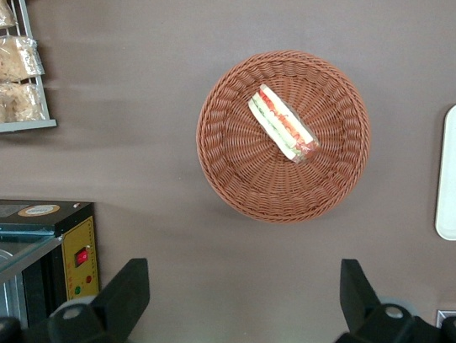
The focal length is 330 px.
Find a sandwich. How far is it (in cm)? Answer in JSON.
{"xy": [282, 124], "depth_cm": 50.4}
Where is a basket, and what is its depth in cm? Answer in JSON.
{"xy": [227, 180], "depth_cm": 58.9}
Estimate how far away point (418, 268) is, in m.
0.655
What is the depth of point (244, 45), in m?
0.578
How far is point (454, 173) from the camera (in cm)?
61.5
